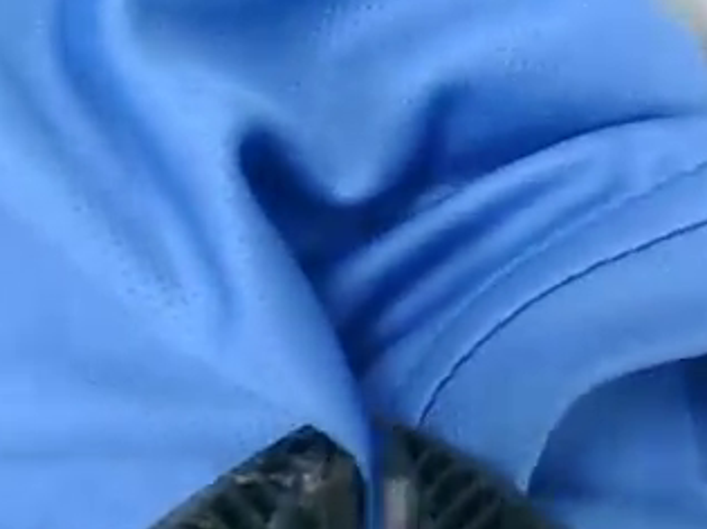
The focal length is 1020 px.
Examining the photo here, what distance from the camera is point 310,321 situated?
0.439 ft

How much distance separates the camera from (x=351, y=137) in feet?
0.44

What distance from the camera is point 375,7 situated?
132 millimetres

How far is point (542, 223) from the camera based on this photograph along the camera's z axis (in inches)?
5.19

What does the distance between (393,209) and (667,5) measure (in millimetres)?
49

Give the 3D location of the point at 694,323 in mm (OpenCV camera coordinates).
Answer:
(42, 7, 124)

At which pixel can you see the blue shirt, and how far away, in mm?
(50, 124), 139 mm

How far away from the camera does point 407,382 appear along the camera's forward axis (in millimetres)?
137

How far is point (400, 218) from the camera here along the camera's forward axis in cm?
14.0

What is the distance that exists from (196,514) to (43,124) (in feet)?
0.19

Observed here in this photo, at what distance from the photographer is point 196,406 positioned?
0.15 metres

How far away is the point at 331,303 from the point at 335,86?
29 millimetres

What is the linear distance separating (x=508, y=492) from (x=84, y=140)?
7.2 cm

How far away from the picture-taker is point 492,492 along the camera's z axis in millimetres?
117

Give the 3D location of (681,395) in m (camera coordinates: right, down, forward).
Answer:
(0.046, 0.018, 0.140)
